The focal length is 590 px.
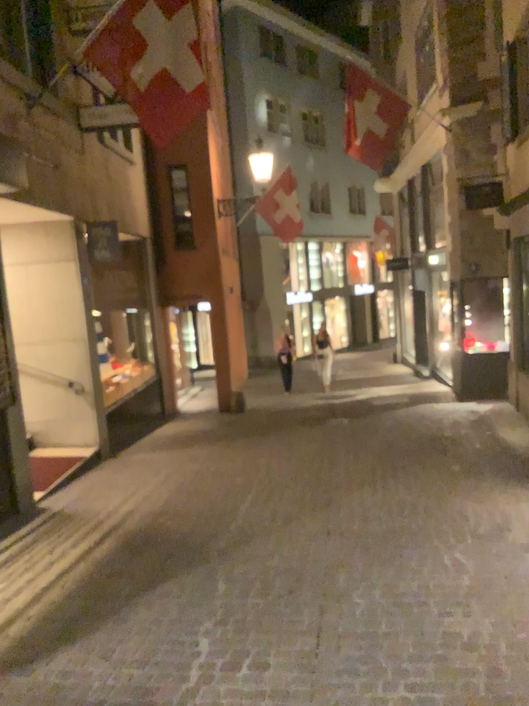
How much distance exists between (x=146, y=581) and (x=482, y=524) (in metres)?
2.43

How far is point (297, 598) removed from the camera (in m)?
3.41

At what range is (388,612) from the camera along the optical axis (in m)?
3.17

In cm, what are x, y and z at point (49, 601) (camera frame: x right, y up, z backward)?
(-128, -153, -357)

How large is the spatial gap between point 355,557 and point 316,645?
1.12 meters

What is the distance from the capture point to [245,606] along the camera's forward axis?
3354mm

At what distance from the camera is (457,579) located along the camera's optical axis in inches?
138

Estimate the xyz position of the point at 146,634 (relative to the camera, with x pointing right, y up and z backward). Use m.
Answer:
(-0.61, -1.51, -3.11)

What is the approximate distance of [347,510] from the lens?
4949mm

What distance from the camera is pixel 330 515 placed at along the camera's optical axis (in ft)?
15.9

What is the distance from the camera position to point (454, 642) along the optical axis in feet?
9.35

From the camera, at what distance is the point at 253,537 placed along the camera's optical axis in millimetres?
4473

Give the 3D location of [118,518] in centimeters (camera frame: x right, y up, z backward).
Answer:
(-121, -145, -497)

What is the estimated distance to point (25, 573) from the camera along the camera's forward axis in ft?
13.1
